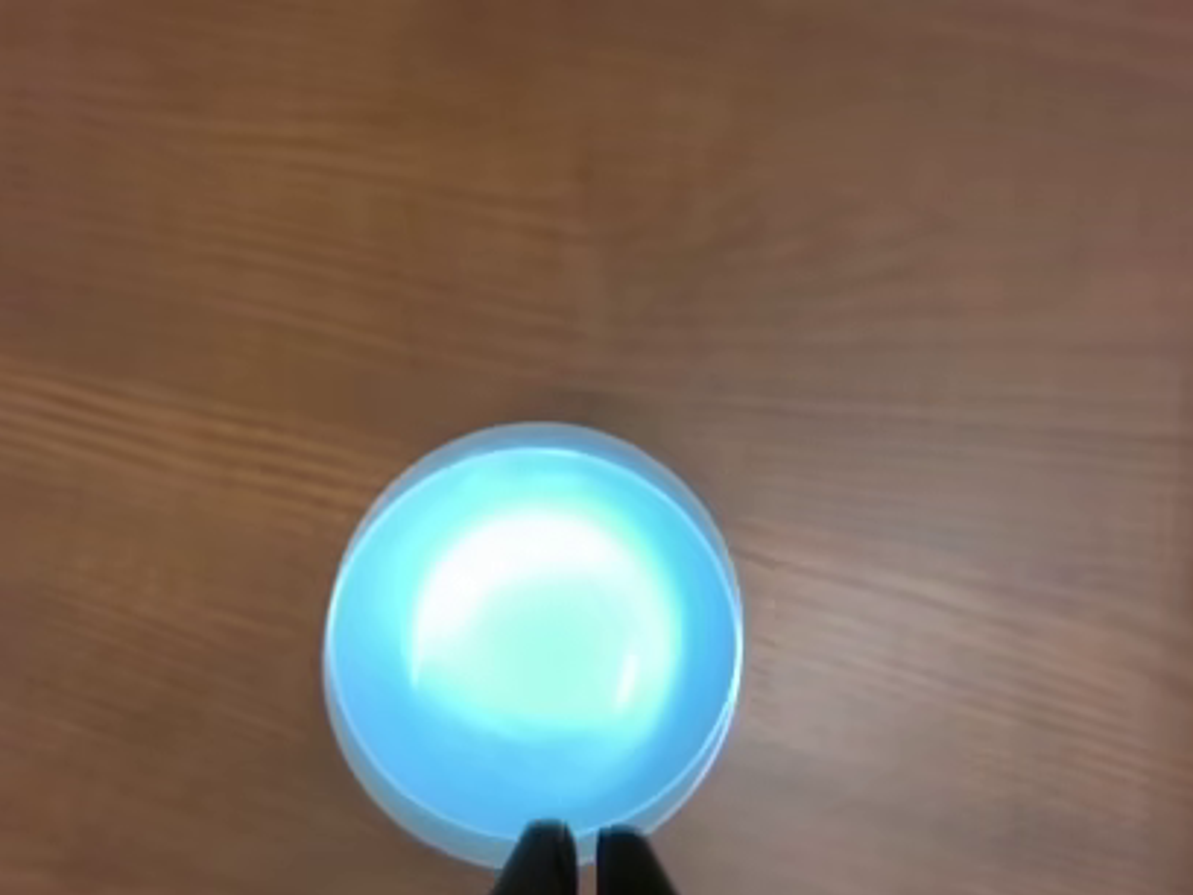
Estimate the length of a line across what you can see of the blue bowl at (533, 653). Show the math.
Physical size ≈ 12.1 cm
Opposite edges: (326, 644), (741, 644)
Size in the image = 741 - 326 = 415 px
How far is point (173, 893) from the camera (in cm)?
30.8
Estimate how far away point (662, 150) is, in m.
0.353
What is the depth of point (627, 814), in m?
0.302
